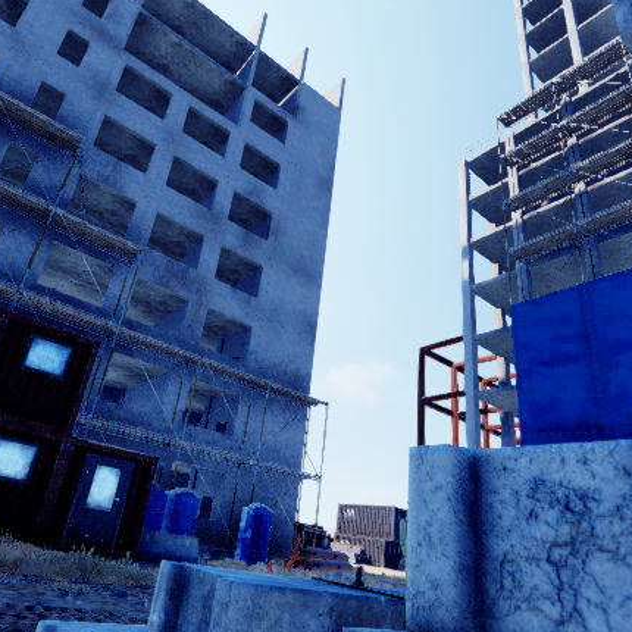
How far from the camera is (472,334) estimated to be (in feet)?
110

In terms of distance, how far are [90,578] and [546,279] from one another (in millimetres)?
33158

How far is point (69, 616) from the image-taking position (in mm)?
3627

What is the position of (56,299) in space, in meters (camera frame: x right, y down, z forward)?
(-11.41, -0.75, 19.43)

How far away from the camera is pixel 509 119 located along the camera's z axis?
37.3 metres

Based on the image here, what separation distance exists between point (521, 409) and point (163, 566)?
27.9 metres

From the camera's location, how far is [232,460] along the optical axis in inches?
905

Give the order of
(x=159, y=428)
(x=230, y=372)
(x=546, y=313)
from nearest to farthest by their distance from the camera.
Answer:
(x=159, y=428)
(x=230, y=372)
(x=546, y=313)

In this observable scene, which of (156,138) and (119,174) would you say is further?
(156,138)

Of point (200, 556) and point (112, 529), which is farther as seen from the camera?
point (200, 556)

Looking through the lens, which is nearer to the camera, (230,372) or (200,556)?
(200,556)

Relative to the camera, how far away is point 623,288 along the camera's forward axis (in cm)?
2547

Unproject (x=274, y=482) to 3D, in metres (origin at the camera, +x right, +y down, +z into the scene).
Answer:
(-2.34, 8.69, 24.22)

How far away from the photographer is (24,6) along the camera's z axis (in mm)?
23379

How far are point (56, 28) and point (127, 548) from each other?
25.3m

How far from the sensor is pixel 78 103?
22.8 meters

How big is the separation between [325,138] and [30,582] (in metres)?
34.6

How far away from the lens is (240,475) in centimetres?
2303

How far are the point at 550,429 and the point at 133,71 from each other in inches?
1169

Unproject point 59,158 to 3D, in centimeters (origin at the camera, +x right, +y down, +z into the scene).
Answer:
(-1219, -746, 2113)

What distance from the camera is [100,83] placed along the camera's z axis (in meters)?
24.0

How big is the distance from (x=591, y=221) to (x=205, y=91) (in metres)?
25.5

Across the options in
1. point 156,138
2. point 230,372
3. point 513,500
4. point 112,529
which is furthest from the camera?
point 156,138
